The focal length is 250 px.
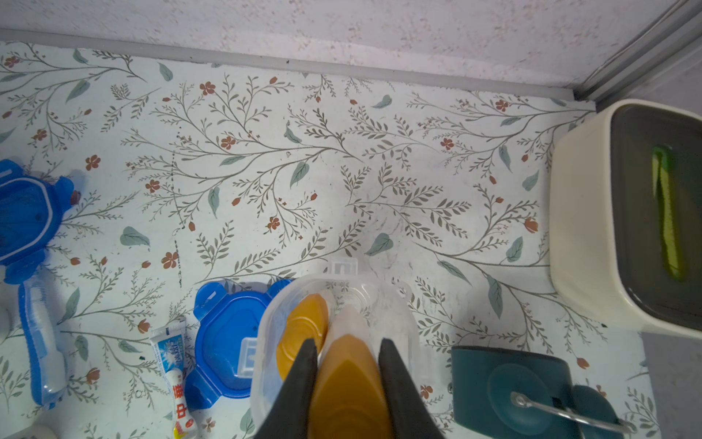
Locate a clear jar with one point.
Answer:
(402, 304)

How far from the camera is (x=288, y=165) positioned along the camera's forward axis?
0.286m

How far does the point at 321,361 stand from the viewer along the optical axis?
0.087 meters

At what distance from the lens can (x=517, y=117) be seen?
1.030 feet

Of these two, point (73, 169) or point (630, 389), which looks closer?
point (630, 389)

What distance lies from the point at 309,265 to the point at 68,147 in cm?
30.2

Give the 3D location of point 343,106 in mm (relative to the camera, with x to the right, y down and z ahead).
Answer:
(-5, -127, 308)

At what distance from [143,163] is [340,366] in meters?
0.322

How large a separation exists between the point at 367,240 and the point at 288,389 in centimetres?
20.4

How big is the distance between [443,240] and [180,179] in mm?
300

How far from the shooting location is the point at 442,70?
348 mm

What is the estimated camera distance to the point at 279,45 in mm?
333

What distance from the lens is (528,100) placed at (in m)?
0.322

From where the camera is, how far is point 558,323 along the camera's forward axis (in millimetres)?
254

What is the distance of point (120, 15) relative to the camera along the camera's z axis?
313mm

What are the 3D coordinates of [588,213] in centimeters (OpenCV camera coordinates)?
(22.5, -0.1, 22.8)

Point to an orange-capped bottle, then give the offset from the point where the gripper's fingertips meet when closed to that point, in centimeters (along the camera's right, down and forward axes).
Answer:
[348,384], offset (-0.1, -0.6, -2.5)

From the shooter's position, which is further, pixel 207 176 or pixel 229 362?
pixel 207 176

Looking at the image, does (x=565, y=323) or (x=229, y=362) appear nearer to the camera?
(x=229, y=362)
